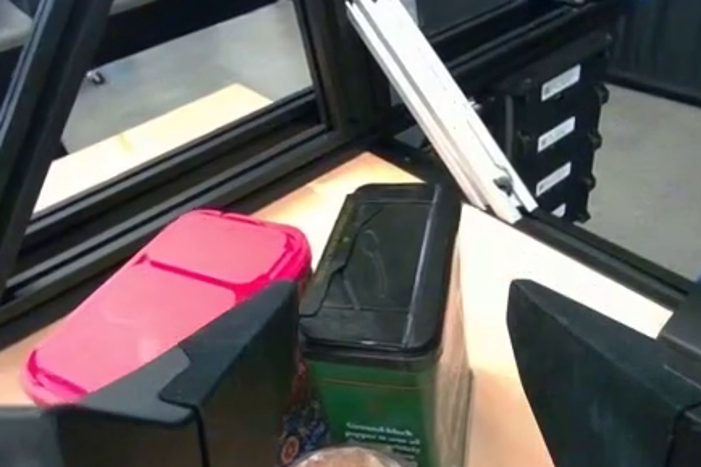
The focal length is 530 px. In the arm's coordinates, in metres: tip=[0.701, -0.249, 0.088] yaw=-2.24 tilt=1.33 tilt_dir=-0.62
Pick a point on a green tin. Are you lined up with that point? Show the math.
Green tin: at (383, 319)
Going straight down, the gripper lands at: (403, 309)
Offset right in the image ≈ -0.004 m
Offset up in the image ≈ -0.002 m
Image right, in the arm's axes = (cos(yaw), sin(yaw)) = (cos(-2.24), sin(-2.24)) = (-0.620, -0.784)
Image up, in the arm's axes = (-sin(yaw), cos(yaw)) = (0.784, -0.620)
Move = offset right × image right + offset up × image up = -0.004 × (-0.620, -0.784) + (-0.002) × (0.784, -0.620) = (0.001, 0.004) m
New position = tip + move = (0.701, -0.249) + (0.001, 0.004) = (0.702, -0.245) m
Length of the move = √(0.001² + 0.004²) = 0.004 m
Lined up (within 0.02 m)? 0.004 < 0.02, so yes
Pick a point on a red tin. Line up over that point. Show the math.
Red tin: at (163, 311)
Going straight down, the gripper lands at: (403, 309)
Offset right in the image ≈ -0.058 m
Offset up in the image ≈ 0.013 m
Image right, in the arm's axes = (cos(yaw), sin(yaw)) = (cos(-2.24), sin(-2.24)) = (-0.620, -0.784)
Image up, in the arm's axes = (-sin(yaw), cos(yaw)) = (0.784, -0.620)
Move = offset right × image right + offset up × image up = -0.058 × (-0.620, -0.784) + 0.013 × (0.784, -0.620) = (0.046, 0.037) m
New position = tip + move = (0.701, -0.249) + (0.046, 0.037) = (0.747, -0.212) m
Length of the move = √(0.046² + 0.037²) = 0.059 m
Lined up to begin with (within 0.02 m)? 0.059 ≥ 0.02, so no
